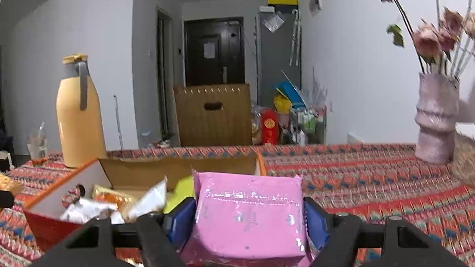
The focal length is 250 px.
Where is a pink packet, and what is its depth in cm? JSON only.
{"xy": [248, 220], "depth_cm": 12.1}
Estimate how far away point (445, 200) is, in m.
0.350
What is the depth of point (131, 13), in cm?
234.3
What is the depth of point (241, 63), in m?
4.682
